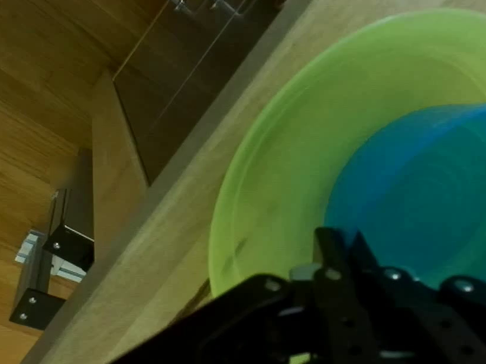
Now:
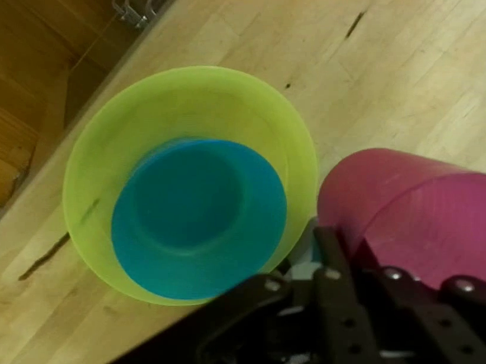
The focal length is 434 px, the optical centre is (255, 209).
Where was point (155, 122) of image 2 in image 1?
[337, 111]
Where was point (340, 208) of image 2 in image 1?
moved
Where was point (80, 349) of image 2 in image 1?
out of view
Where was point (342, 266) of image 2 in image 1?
on the gripper
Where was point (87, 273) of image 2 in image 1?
hidden
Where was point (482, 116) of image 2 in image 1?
out of view
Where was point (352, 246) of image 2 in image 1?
on the gripper
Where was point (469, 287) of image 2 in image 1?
on the gripper
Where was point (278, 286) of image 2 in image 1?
on the gripper
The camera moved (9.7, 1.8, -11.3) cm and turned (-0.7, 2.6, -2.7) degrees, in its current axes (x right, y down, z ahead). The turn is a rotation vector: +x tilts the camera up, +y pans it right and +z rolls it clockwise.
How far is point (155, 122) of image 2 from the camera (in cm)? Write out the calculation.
In image 1: (337, 111)
Lens distortion: small
Corrected for the turn = (337, 111) rotated by (0.7, -2.6, 2.7) degrees = (322, 110)
Disparity in x = 322 - 155 = 167 px
Pixels from centre = 322 - 255 = 67 px
Depth = (focal length * move right - pixels from centre * move ahead) / disparity = (434 * 9.7 - 67 * (-11.3)) / 167 = (4209.8 - (-757.1)) / 167 = 4966.9 / 167 = 29.7 cm
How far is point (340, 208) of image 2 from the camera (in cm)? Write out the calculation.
In image 1: it moved, so can't triangulate
Estimated depth: about 17.1 cm
